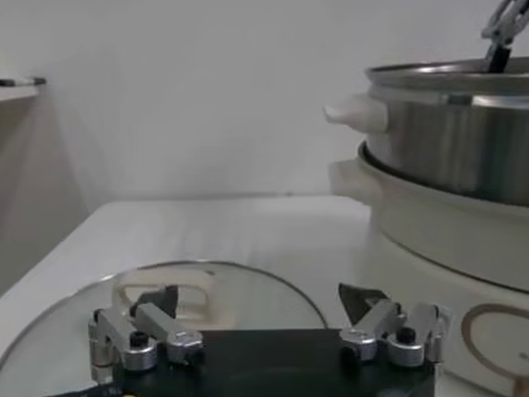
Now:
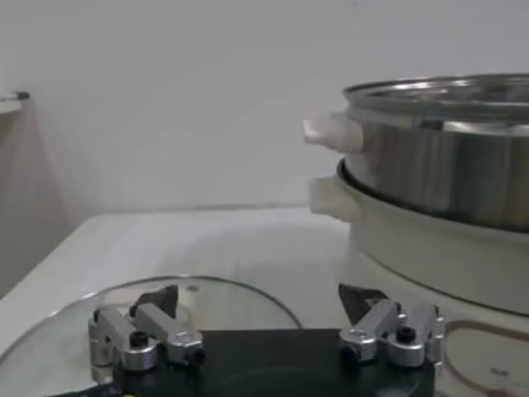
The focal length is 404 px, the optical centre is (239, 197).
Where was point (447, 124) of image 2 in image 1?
[476, 99]
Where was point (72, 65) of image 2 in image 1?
[88, 50]
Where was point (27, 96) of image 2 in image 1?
[44, 81]
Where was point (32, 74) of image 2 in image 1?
[48, 59]
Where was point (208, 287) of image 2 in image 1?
[226, 272]
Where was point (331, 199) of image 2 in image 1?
[352, 180]
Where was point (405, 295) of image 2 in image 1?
[429, 280]
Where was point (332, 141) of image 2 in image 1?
[354, 120]
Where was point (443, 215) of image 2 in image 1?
[472, 193]
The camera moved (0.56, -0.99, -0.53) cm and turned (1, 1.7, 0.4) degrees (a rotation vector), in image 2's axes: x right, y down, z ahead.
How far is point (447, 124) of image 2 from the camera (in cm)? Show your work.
Same point in image 1: (476, 99)
Lens distortion: small
Without the rotation = (476, 99) rotated by (-1, -1.7, -0.4) degrees = (459, 106)
Shift in y = 106 − 124 = -18 px
Pixels from centre = 106 − 197 = -91 px
Depth = (focal length × move down − pixels from centre × move ahead) ÷ shift = (404 × (-0.99) − (-91) × (-0.53)) ÷ (-18) = (-399.96 − 48.23) ÷ (-18) = -448.19 ÷ (-18) = 24.9 cm
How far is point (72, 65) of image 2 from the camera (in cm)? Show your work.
Same point in image 1: (88, 50)
Lens distortion: small
Without the rotation = (88, 50) rotated by (-1, -1.7, -0.4) degrees = (74, 57)
Shift in y = 57 − 65 = -8 px, too small to triangulate
Depth by eye ≈ 65.1 cm
